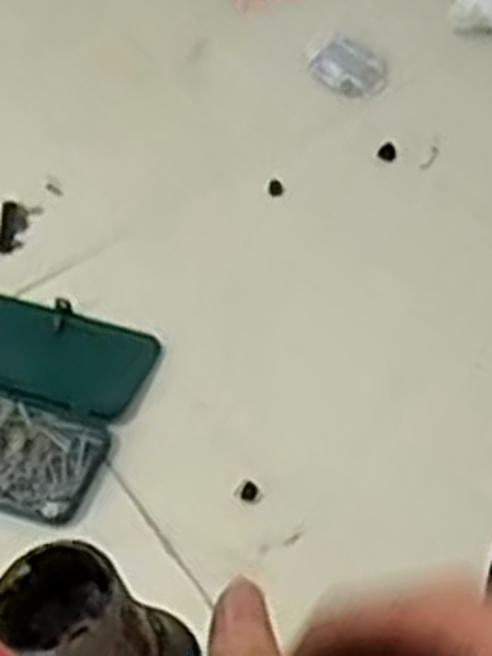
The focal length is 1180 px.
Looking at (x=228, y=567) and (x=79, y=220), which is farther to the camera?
(x=79, y=220)

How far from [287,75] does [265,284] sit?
0.328 meters

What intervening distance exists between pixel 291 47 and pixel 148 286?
417mm

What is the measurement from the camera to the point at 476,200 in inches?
56.79

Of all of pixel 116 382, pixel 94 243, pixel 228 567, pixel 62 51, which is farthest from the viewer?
pixel 62 51

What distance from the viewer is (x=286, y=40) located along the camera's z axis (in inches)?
62.11

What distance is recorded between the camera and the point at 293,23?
5.218ft

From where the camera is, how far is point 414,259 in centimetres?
143.9

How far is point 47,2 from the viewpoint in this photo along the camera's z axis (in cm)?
178.9

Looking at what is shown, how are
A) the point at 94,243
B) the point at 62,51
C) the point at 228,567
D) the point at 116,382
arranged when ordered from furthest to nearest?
the point at 62,51
the point at 94,243
the point at 116,382
the point at 228,567

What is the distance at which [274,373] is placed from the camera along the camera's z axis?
1299mm

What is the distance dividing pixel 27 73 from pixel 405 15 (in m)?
0.518

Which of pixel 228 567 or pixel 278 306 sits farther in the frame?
pixel 278 306

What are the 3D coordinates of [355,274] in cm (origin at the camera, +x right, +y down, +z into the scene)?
(13.1, -6.4, 141.6)

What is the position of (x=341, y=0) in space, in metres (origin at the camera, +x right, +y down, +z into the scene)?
(0.128, -0.436, 1.578)

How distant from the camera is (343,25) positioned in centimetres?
155.5

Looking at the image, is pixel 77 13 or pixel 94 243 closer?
pixel 94 243

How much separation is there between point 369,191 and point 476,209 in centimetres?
13.3

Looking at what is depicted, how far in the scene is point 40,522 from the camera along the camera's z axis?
1184 millimetres

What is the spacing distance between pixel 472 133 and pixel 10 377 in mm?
634

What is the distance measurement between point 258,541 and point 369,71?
657 millimetres

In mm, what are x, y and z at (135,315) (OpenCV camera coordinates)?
(-123, -13, 1342)

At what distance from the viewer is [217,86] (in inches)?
61.74
